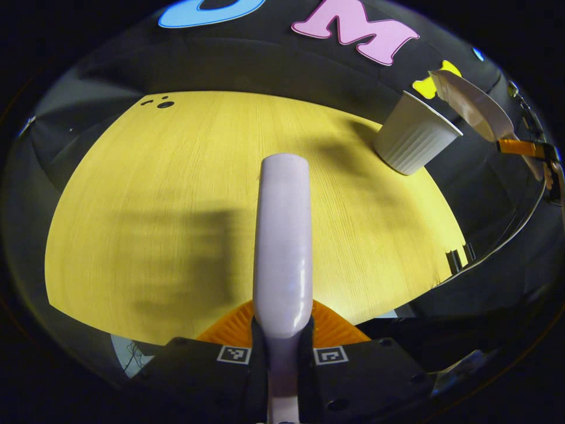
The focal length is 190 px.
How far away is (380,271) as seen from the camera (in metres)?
0.281

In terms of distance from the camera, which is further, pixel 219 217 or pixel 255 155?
pixel 255 155

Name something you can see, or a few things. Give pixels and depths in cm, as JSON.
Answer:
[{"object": "broom", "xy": [283, 235], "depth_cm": 10.6}]

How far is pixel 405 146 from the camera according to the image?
40.2cm

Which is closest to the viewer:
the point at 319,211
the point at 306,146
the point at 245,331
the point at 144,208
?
the point at 245,331

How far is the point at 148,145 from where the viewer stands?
0.297 meters

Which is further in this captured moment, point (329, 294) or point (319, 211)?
point (319, 211)

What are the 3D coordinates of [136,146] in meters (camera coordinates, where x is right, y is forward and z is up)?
(-0.307, 0.287, 0.160)

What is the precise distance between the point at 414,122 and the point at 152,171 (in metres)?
0.593

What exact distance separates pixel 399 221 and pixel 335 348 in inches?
15.42

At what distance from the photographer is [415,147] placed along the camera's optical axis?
38.1 centimetres

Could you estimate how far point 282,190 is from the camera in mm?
118

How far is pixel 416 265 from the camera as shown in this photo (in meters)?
0.311

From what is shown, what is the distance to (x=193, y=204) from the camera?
259 mm

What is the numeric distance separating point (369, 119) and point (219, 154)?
680mm

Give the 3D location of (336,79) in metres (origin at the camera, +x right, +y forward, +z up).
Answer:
(0.186, 0.469, 0.510)

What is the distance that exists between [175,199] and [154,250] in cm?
9.5

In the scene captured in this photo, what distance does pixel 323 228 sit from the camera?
0.981 ft
